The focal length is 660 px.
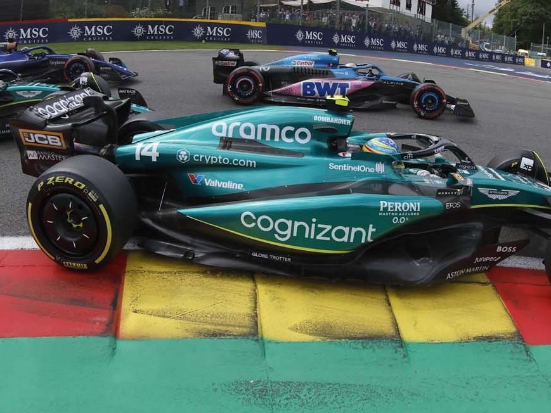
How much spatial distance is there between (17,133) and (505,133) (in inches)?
379

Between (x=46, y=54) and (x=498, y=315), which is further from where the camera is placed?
(x=46, y=54)

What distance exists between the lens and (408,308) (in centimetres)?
573

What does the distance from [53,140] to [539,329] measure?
484 centimetres

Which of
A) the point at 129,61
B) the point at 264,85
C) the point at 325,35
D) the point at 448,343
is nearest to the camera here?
the point at 448,343

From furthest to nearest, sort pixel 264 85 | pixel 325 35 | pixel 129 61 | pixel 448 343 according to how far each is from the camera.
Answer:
1. pixel 325 35
2. pixel 129 61
3. pixel 264 85
4. pixel 448 343

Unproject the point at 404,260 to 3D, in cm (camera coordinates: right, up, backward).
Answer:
(117, -49, -593)

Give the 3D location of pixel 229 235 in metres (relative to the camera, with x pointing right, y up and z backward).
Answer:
(-0.39, -0.25, -5.76)

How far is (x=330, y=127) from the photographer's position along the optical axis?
6.29 meters

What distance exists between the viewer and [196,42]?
27.2 metres

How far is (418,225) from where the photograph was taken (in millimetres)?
5883

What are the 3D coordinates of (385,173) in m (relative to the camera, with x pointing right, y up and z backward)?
(1.03, 0.31, -6.12)

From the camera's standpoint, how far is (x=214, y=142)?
6.19m

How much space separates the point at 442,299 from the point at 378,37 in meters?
26.7

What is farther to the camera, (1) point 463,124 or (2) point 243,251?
(1) point 463,124

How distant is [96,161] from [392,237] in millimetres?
2620

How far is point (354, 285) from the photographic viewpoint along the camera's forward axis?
236 inches

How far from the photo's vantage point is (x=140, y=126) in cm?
707

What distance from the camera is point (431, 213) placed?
578 centimetres

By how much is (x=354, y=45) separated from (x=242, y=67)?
59.7 feet

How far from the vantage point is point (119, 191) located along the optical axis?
545 cm

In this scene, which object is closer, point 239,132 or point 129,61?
point 239,132

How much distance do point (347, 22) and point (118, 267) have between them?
28060 mm
